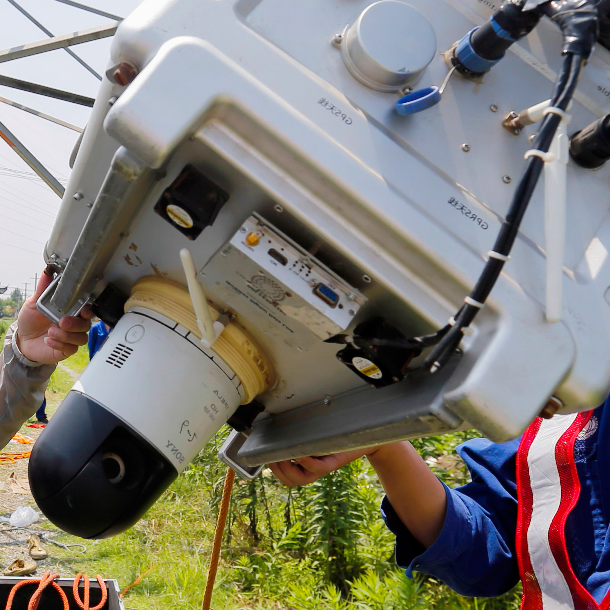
Quick one: depth of the sony camera dome located at 141,414? I need it in centimetres. Return JSON.
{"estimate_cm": 94.9}
From the camera, how far is the black camera dome located at 94,470? I need it in centimetres. Return JSON.
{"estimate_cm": 93.4}
How long would a straight line from the black camera dome located at 94,470 to the white inspection device located at 329,205 be? I need it in centimetres. Return JSON.
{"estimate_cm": 38.9}
I want to know how far the white inspection device is from the camera. I need it in centimetres. Return JSON.
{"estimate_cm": 76.0}
between pixel 489,463 and pixel 213,22 which is further from camera
Return JSON.
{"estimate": "pixel 489,463"}
How far apart, point to point, are the sony camera dome located at 141,414 and pixel 213,22? I need it in centimetres. Return JSON.
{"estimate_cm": 42.0}
